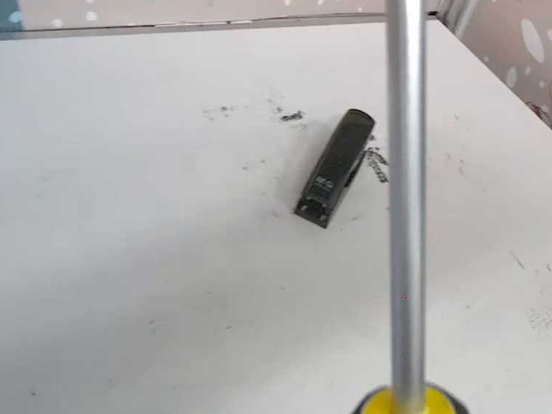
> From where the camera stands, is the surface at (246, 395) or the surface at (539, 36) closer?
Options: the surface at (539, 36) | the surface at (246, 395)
the surface at (246, 395)
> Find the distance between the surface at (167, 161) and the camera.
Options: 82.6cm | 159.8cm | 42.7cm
42.7cm
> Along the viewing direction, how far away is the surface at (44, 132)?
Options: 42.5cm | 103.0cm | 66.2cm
42.5cm
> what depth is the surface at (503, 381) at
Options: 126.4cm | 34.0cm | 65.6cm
34.0cm
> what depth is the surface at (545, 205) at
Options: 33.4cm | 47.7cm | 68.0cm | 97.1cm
47.7cm
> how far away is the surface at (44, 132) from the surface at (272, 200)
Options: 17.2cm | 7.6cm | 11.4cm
17.2cm
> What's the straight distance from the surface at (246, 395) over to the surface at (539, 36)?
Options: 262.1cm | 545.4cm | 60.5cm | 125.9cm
60.5cm
